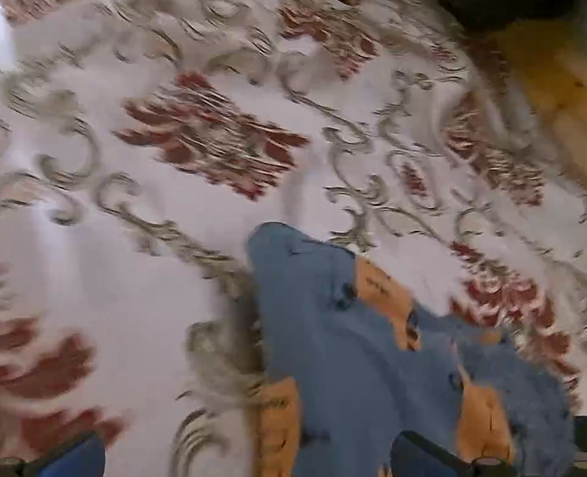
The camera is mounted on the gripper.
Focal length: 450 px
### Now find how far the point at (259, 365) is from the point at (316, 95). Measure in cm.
Close to 38.4cm.

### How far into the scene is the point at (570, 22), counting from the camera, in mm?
621mm, roughly.

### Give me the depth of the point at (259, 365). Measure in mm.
207mm.

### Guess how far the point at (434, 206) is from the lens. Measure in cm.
Looks like 42.8cm.

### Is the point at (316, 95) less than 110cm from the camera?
Yes.

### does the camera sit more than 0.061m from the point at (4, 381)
Yes.

